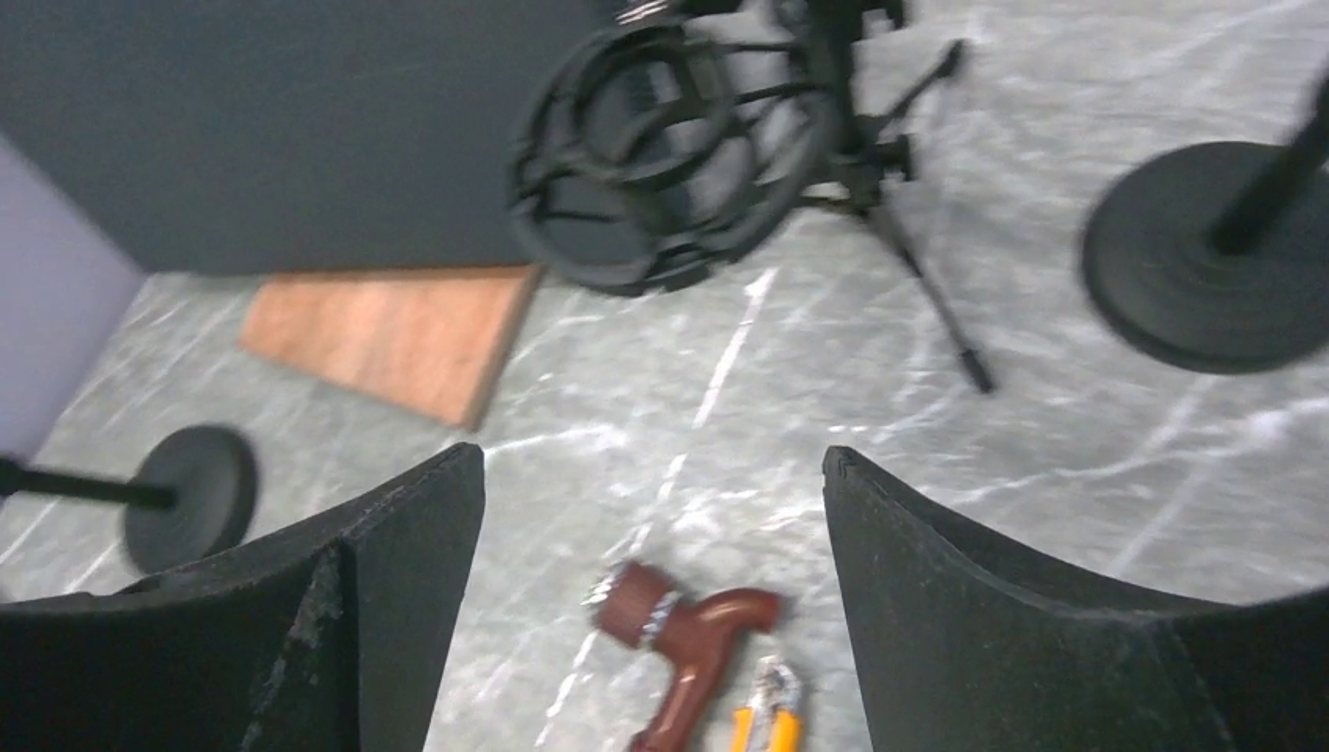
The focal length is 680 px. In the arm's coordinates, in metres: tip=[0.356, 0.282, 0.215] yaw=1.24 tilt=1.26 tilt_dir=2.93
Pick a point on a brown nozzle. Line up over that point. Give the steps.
Brown nozzle: at (666, 625)
Going straight down, the gripper lands at: (809, 553)
Error right in the image ≈ -0.062 m
Error up in the image ≈ -0.033 m
Image right, in the arm's axes = (cos(yaw), sin(yaw)) = (cos(1.24), sin(1.24)) = (0.325, 0.946)
Image up, in the arm's axes = (-sin(yaw), cos(yaw)) = (-0.946, 0.325)
Move = error right · image right + error up · image up = -0.062 · (0.325, 0.946) + (-0.033) · (-0.946, 0.325) = (0.011, -0.069) m
New position = tip + move = (0.356, 0.282) + (0.011, -0.069) = (0.367, 0.213) m
Length of the move = √(0.011² + (-0.069)²) = 0.070 m
Lined up to begin with (within 0.02 m)? 0.070 ≥ 0.02, so no
